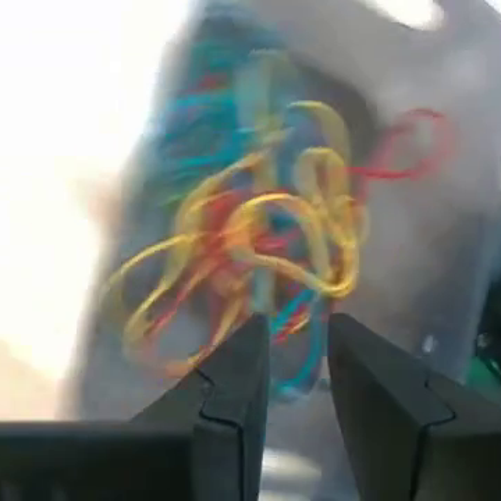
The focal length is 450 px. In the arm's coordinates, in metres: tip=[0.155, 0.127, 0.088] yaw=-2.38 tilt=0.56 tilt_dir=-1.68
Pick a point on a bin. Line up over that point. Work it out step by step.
Bin: at (443, 209)
Spot straight below the gripper: (176, 291)
Gap right in the picture ≈ 0.172 m
Gap up in the picture ≈ 0.045 m
Picture right, in the arm's axes = (cos(yaw), sin(yaw)) = (cos(-2.38), sin(-2.38)) = (-0.724, -0.690)
Picture up, in the arm's axes = (-sin(yaw), cos(yaw)) = (0.690, -0.724)
Move = gap right * picture right + gap up * picture up = 0.172 * (-0.724, -0.690) + 0.045 * (0.690, -0.724) = (-0.093, -0.151) m
New position = tip + move = (0.155, 0.127) + (-0.093, -0.151) = (0.062, -0.024) m
Length of the move = sqrt((-0.093)^2 + (-0.151)^2) = 0.177 m
Lined up before the move (within 0.02 m)? 0.177 >= 0.02, so no
